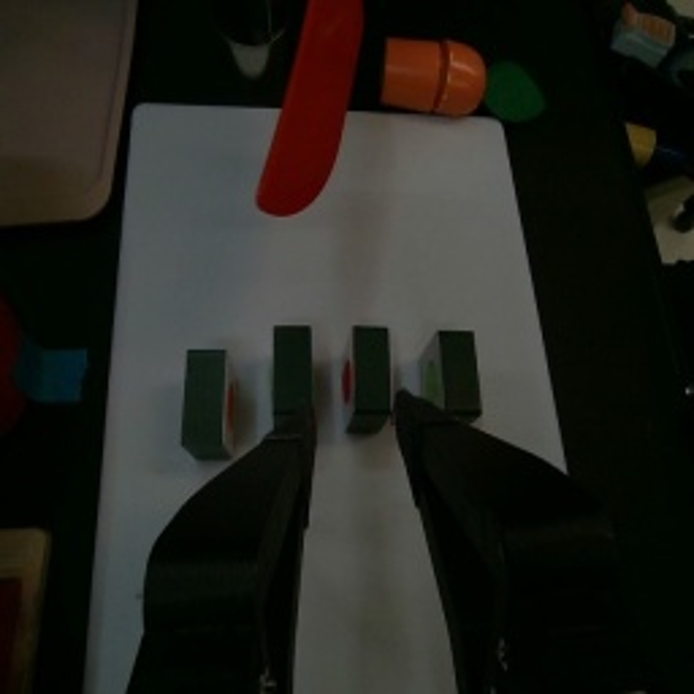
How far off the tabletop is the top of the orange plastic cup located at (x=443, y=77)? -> 2.8 centimeters
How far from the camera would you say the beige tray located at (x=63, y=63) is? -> 28.2 centimeters
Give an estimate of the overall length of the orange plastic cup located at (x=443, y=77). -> 7.1 centimeters
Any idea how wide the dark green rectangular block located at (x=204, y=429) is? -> 1.9 centimeters
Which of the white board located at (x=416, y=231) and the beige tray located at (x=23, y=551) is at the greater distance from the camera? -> the white board
